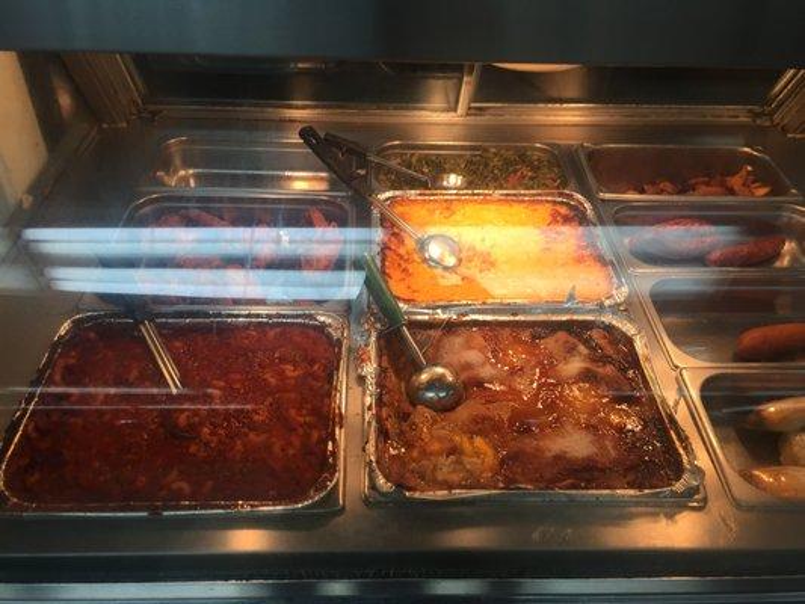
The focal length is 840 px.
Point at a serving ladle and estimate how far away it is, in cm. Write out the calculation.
Position in the image: (357, 181)
Edge pixels: (305, 126), (456, 266)
Apparent span = sqrt((456 - 305)^2 + (266 - 126)^2) = 206 px
Actual span: about 27.7 cm
Distance from the camera = focal length * actual span / apparent span = 840 * 27.7 / 206 = 113.0 cm
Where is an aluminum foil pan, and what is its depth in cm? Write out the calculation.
Position in the image: (535, 496)
Edge pixels: (366, 408), (692, 450)
Apparent span = sqrt((692 - 366)^2 + (450 - 408)^2) = 329 px
Actual span: about 32.4 cm
Distance from the camera = focal length * actual span / apparent span = 840 * 32.4 / 329 = 82.7 cm
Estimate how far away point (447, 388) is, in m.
0.93
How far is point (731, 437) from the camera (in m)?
0.94
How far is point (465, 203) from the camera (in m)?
1.14
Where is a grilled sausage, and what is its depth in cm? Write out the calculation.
Position in the image: (677, 239)
Edge pixels: (627, 243), (719, 237)
Apparent span = sqrt((719 - 627)^2 + (243 - 237)^2) = 92 px
Actual span: about 12.0 cm
Distance from the camera = focal length * actual span / apparent span = 840 * 12.0 / 92 = 109.6 cm
